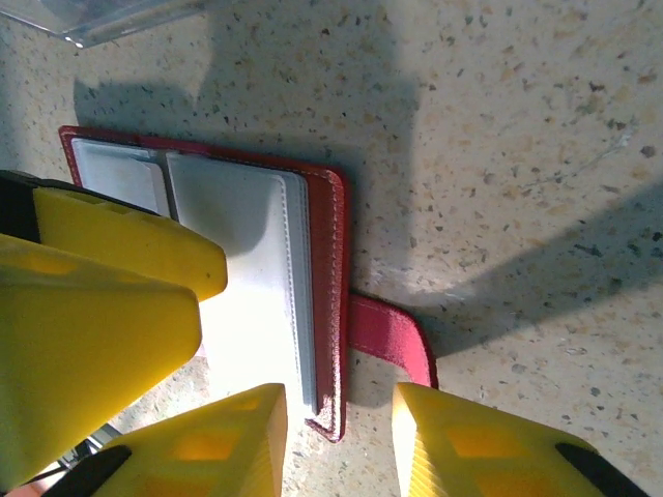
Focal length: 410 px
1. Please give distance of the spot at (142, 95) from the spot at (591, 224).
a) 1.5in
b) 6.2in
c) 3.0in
b) 6.2in
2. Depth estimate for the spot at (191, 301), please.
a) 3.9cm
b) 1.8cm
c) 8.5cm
c) 8.5cm
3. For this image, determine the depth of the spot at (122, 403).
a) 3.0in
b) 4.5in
a) 3.0in
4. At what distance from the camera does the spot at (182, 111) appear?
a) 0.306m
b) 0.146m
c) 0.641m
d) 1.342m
b) 0.146m
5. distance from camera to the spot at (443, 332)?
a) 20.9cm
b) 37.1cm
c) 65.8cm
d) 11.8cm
d) 11.8cm
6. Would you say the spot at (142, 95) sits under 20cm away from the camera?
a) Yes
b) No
a) Yes
